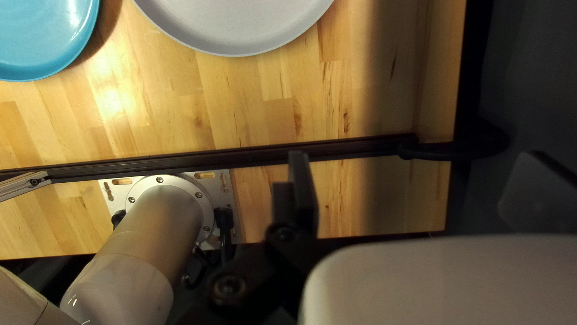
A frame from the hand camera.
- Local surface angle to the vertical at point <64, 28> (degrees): 87°
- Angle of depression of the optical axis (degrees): 65°
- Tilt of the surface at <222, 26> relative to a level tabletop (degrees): 2°
